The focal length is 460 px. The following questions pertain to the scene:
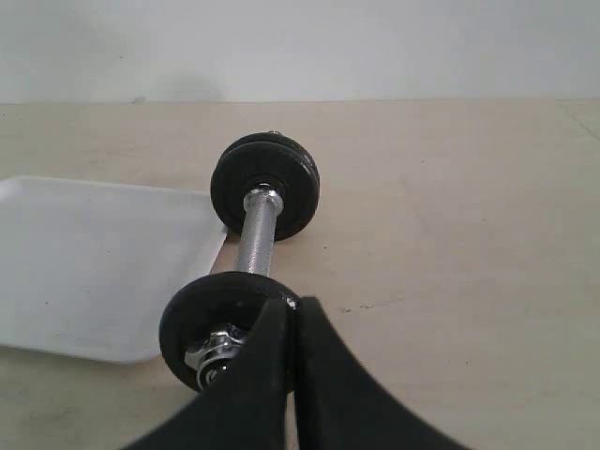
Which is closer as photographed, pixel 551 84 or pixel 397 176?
pixel 397 176

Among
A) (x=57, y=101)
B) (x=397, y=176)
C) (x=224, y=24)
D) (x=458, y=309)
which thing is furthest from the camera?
(x=57, y=101)

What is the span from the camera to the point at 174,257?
1.304ft

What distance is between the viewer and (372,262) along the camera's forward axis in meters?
0.390

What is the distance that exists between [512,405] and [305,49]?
485mm

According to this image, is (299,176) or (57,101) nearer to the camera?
(299,176)

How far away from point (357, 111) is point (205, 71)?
21.7 cm

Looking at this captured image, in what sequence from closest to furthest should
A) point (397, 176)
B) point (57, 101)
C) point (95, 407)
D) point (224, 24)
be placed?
point (95, 407) < point (397, 176) < point (224, 24) < point (57, 101)

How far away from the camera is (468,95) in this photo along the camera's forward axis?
0.659 m

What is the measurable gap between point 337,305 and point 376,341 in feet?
0.137

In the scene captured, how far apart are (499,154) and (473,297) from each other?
24.2cm

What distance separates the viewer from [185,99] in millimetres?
667

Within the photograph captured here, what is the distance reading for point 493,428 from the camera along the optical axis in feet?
0.897

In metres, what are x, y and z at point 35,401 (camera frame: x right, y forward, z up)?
(-0.165, 0.291, -0.123)

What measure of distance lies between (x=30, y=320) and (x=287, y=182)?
21.8 centimetres

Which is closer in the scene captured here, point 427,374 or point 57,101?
point 427,374

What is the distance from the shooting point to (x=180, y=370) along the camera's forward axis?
261 millimetres

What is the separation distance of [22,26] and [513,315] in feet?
2.161

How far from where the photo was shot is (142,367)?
0.310 m

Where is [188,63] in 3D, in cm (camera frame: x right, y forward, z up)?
(-15.0, 63.3, 19.3)

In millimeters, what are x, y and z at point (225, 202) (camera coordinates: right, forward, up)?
(-62, 393, 2)

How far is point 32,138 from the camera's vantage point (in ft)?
1.910

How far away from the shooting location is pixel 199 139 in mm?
578
